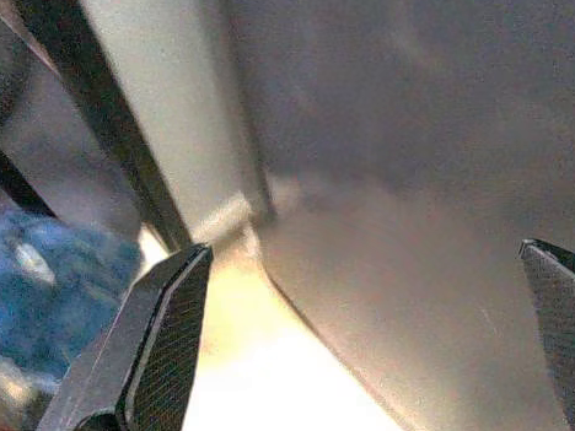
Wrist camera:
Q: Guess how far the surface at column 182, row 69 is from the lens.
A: around 26.1 in
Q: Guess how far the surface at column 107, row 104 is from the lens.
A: around 25.4 in
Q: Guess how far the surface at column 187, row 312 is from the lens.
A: around 3.7 in
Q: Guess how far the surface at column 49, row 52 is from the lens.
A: around 23.5 in
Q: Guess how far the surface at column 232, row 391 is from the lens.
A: around 32.0 in
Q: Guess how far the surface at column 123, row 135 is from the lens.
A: around 27.3 in
